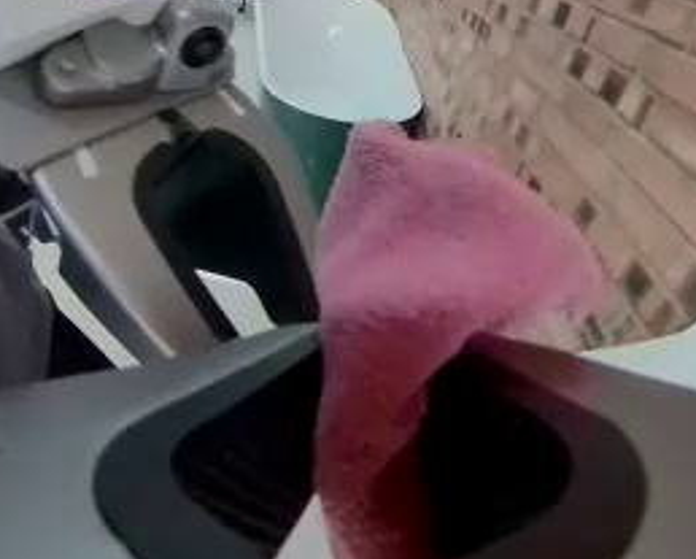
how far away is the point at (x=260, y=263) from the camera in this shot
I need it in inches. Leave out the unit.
6.9
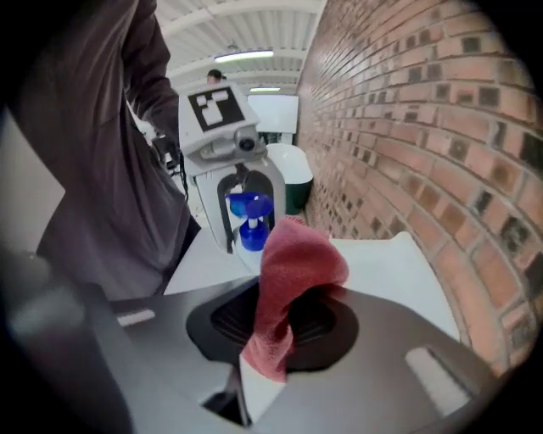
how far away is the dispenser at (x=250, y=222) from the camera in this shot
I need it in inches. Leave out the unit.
4.4
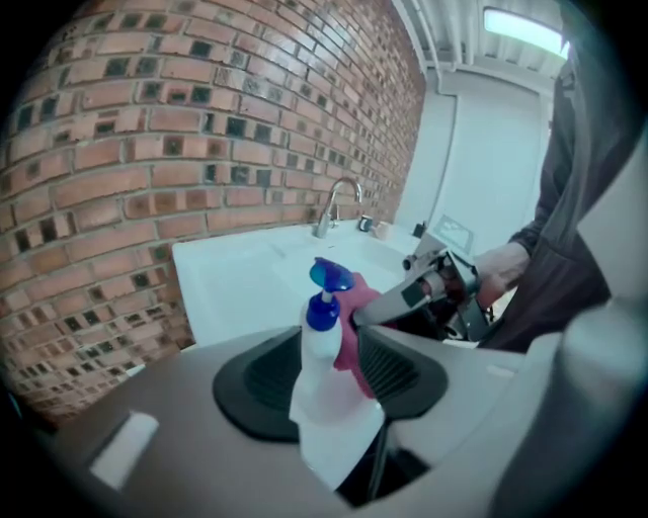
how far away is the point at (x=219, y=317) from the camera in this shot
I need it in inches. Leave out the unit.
8.6
